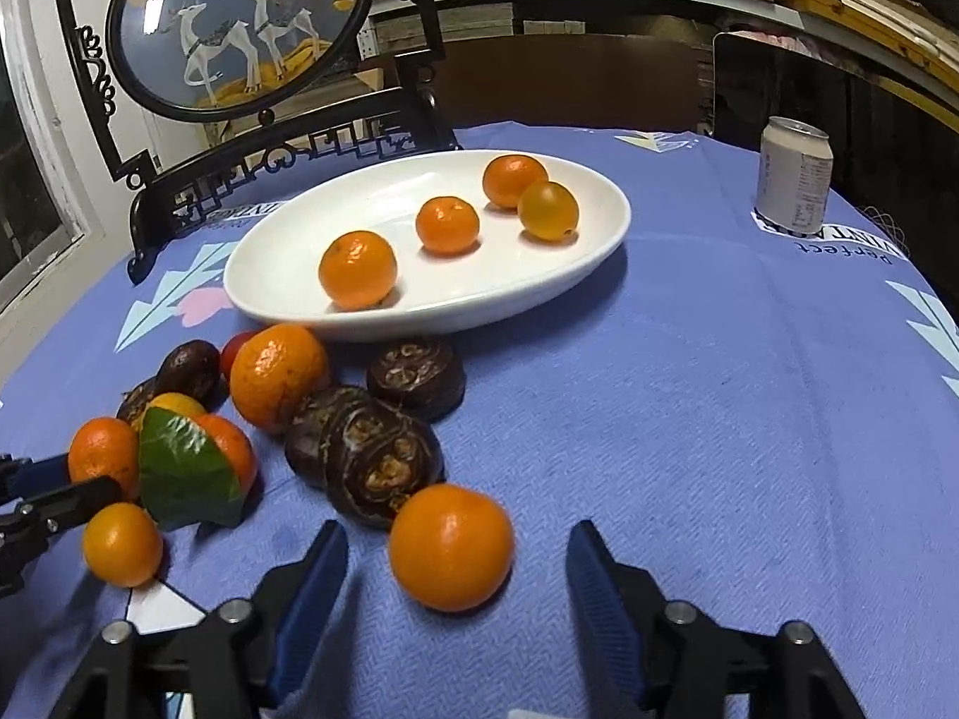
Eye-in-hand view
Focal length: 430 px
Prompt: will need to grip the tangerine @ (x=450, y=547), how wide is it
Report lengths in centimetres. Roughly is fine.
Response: 3 centimetres

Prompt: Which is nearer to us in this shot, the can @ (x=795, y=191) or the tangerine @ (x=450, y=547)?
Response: the tangerine

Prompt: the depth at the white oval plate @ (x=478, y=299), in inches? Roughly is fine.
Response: 6 inches

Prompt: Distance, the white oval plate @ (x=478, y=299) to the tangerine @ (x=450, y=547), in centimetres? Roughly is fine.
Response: 10 centimetres

